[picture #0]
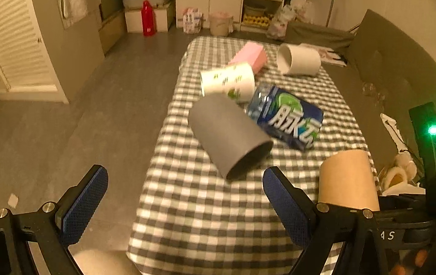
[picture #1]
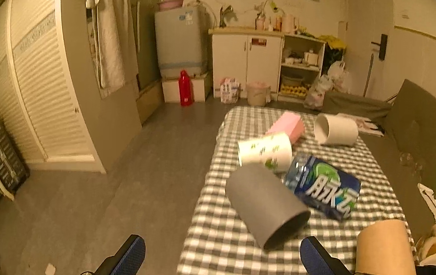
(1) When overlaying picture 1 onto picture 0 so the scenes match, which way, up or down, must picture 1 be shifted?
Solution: up
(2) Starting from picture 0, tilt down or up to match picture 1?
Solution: up
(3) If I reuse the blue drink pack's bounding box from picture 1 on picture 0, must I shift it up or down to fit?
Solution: up
